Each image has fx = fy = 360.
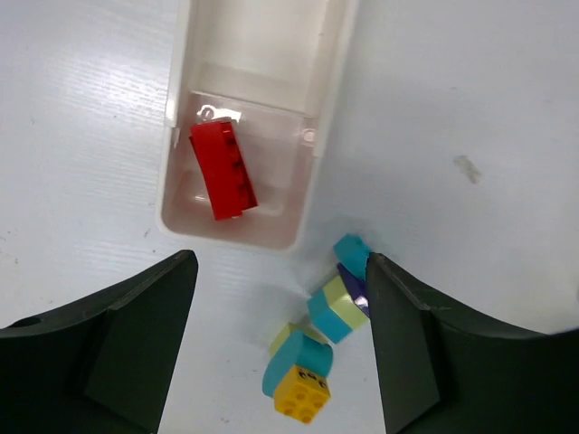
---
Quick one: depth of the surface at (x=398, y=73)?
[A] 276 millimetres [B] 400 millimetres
[A]
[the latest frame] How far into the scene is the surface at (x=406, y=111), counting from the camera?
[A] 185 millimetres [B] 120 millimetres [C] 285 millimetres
[C]
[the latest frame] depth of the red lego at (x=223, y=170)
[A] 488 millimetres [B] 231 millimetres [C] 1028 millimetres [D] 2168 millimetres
[B]
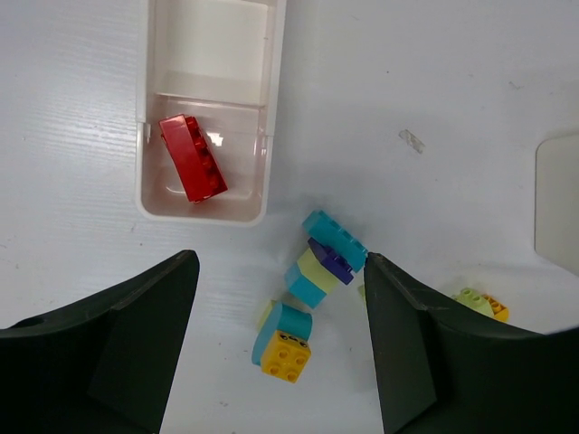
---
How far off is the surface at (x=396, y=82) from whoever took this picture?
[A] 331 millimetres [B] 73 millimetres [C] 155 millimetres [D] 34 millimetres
[A]
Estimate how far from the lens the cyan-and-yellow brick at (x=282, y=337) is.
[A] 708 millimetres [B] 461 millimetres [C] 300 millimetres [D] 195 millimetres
[C]
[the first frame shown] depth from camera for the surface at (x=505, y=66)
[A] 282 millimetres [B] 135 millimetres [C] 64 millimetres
[A]
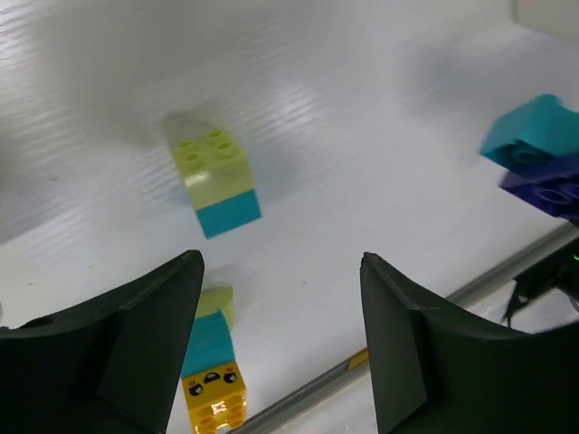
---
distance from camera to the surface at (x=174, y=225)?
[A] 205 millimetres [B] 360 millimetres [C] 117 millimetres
[A]
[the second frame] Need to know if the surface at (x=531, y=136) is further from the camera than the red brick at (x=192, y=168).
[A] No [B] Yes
[B]
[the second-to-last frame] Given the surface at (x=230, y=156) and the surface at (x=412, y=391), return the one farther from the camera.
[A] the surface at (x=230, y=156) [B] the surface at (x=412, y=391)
[A]
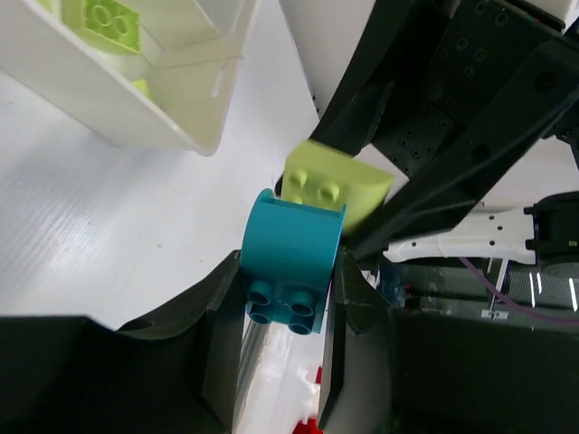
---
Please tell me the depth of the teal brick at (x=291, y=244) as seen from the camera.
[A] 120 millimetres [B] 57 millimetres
[A]
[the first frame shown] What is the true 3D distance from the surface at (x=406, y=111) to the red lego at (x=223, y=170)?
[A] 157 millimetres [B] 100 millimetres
[A]
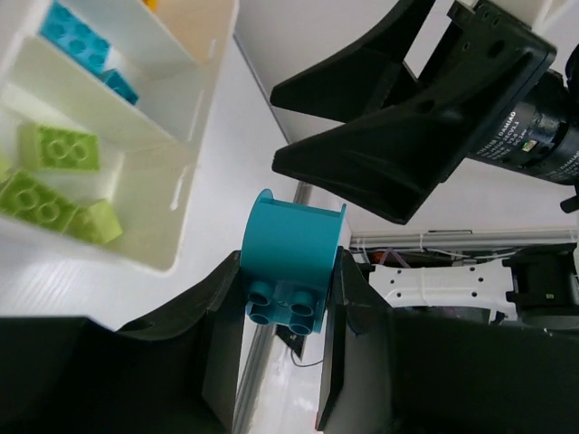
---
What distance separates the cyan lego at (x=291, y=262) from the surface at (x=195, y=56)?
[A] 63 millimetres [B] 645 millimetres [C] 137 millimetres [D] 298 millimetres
[D]
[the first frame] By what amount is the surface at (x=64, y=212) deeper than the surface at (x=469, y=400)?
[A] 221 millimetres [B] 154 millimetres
[A]
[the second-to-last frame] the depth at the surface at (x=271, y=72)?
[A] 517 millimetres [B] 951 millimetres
[A]
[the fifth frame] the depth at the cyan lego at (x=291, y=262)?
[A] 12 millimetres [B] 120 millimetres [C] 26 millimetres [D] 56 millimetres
[B]
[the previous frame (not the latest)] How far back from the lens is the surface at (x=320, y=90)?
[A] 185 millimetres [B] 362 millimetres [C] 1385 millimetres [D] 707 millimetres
[D]
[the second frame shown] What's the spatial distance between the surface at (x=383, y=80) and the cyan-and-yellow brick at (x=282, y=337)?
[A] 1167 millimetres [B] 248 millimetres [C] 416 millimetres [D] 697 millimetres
[B]
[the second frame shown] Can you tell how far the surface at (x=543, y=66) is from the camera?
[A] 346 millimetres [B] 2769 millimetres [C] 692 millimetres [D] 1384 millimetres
[A]
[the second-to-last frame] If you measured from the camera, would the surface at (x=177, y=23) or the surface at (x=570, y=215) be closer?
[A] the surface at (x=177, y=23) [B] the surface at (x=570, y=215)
[A]
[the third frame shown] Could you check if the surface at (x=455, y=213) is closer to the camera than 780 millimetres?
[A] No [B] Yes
[B]
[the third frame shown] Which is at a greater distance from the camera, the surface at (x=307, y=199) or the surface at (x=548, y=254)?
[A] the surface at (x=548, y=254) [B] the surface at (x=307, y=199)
[A]
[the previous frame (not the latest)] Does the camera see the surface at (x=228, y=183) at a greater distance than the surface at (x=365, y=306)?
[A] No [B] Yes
[B]
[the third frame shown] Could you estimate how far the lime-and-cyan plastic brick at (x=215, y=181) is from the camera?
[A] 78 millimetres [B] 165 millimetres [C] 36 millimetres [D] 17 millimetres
[B]
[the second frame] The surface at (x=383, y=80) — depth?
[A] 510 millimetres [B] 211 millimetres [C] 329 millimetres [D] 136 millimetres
[C]
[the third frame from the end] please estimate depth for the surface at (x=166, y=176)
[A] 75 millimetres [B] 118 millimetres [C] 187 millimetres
[C]
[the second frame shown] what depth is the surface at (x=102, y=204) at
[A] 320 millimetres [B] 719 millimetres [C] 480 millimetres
[A]
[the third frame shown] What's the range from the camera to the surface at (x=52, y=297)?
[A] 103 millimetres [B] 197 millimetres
[B]
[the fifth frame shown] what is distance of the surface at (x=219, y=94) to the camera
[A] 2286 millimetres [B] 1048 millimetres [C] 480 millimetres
[C]
